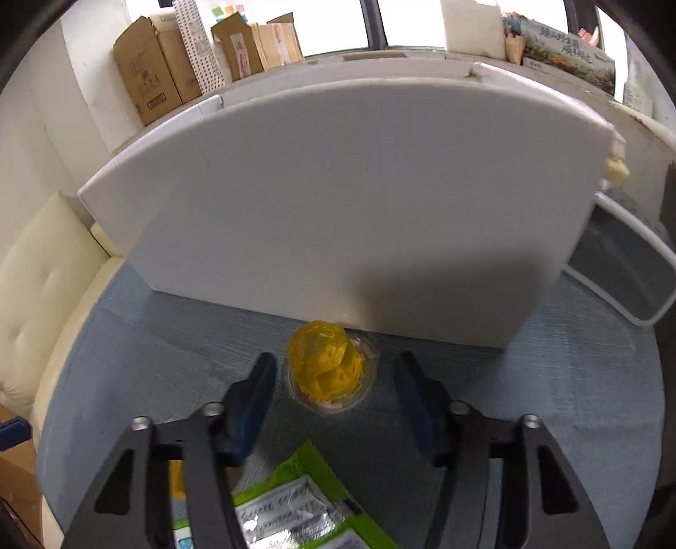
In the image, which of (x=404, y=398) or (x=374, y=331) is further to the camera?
(x=374, y=331)

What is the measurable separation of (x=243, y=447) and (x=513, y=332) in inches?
4.77

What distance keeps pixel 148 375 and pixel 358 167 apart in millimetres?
186

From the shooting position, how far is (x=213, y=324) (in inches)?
6.37

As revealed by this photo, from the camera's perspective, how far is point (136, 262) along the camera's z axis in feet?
0.533

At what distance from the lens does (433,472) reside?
8.8cm

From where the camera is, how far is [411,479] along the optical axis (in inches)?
3.47

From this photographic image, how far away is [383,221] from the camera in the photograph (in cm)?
7.6

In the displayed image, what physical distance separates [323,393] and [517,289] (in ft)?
0.295

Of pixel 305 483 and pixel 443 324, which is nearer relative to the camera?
pixel 305 483

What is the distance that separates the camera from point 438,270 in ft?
0.279

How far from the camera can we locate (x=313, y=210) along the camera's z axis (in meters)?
0.080

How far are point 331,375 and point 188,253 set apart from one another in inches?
3.85

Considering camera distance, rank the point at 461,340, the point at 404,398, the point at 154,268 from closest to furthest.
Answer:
the point at 404,398, the point at 461,340, the point at 154,268

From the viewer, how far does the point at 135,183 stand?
0.289ft

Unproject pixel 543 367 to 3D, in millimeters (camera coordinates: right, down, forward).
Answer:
(113, 40, 101)

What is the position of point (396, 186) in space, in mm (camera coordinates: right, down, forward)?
(17, -28, 65)
